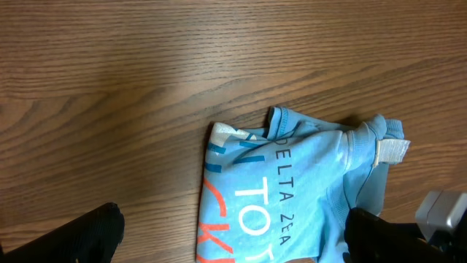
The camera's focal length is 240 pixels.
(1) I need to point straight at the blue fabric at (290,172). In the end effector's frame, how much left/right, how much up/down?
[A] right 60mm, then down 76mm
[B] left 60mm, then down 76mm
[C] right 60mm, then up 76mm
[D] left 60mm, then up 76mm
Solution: A
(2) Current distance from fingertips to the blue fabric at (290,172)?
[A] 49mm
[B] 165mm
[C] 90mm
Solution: B
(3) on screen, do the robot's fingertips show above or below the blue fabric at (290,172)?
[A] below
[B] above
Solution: A
